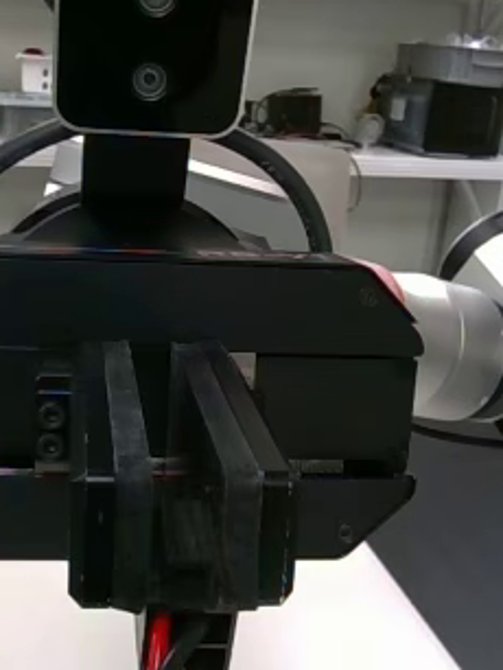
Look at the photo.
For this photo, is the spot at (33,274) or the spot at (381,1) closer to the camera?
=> the spot at (33,274)
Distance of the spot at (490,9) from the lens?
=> roughly 332cm
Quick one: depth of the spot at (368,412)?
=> roughly 18cm
